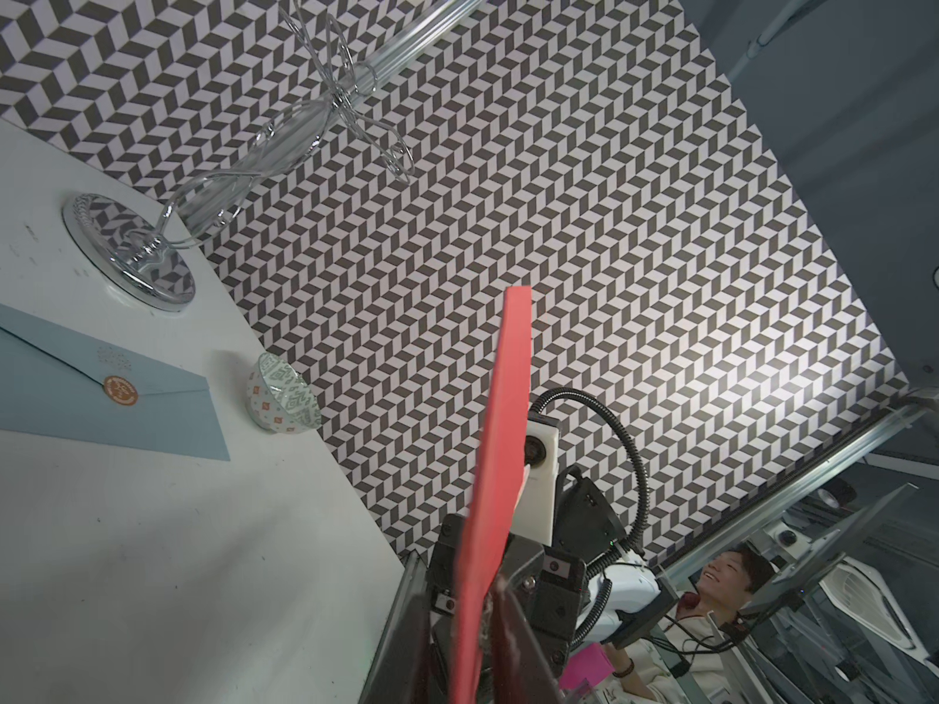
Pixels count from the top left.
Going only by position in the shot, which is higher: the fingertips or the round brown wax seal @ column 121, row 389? The round brown wax seal @ column 121, row 389 is higher in the shot.
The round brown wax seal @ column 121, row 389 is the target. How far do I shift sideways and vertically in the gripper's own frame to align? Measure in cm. The in-plane displacement from the gripper axis to the round brown wax seal @ column 121, row 389 amounts to 30 cm to the left and 9 cm down.
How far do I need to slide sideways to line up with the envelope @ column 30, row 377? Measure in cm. The arm's lateral step to align the jaws with the envelope @ column 30, row 377 is 32 cm to the left.
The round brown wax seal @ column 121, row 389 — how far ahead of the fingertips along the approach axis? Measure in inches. Projected onto the approach axis, the distance from the fingertips to the round brown wax seal @ column 121, row 389 comes to 10 in.
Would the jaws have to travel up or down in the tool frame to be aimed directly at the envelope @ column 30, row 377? For pointing at the envelope @ column 30, row 377, the required vertical shift in the end effector's frame is down.
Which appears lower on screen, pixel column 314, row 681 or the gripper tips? Pixel column 314, row 681 is lower in the picture.
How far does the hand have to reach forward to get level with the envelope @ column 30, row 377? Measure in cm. The axial distance from the jaws to the envelope @ column 30, row 377 is 21 cm.
